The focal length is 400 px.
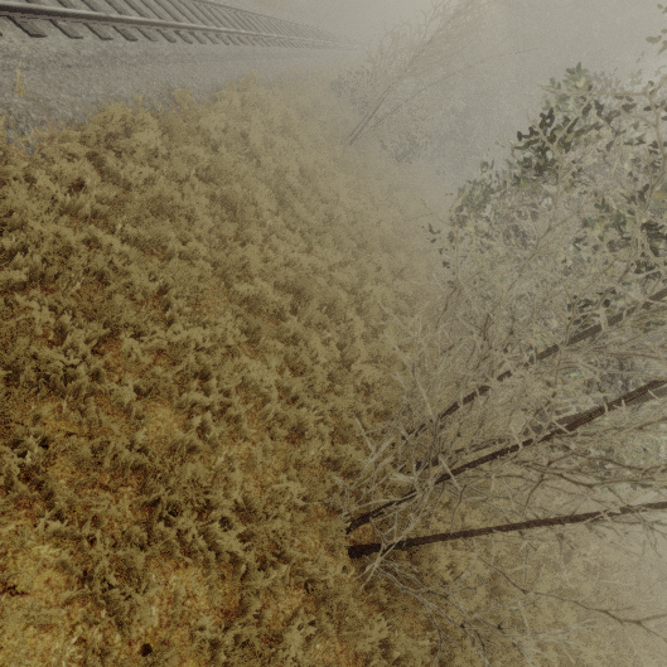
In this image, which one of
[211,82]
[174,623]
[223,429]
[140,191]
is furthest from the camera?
[211,82]

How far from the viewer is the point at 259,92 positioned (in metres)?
14.0

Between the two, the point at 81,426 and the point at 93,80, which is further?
the point at 93,80

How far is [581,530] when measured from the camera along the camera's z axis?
10.0 m

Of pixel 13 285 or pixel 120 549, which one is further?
pixel 13 285

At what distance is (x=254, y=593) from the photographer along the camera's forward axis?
450cm

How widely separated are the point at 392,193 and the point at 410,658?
17244mm

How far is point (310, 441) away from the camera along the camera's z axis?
20.2 ft

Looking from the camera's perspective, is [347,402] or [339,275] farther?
[339,275]

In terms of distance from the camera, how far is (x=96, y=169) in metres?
7.20

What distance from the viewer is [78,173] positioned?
20.7ft

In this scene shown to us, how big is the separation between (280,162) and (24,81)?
6.49 metres

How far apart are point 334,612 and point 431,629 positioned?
6.95 feet

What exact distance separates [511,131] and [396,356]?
22.5 metres

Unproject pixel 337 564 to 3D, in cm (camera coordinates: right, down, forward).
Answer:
(5, 325, 575)

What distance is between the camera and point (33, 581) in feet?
11.6

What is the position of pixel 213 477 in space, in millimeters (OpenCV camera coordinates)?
(-1571, 1879, 5301)

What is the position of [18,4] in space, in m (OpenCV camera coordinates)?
(-5.58, -5.82, 7.01)

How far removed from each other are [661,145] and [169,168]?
7.83m

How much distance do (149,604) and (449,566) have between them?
4982mm

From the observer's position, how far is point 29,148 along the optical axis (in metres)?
6.10

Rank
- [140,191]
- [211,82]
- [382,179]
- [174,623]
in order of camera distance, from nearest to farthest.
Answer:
[174,623], [140,191], [211,82], [382,179]

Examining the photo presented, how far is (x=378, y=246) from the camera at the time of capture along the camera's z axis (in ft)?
42.5
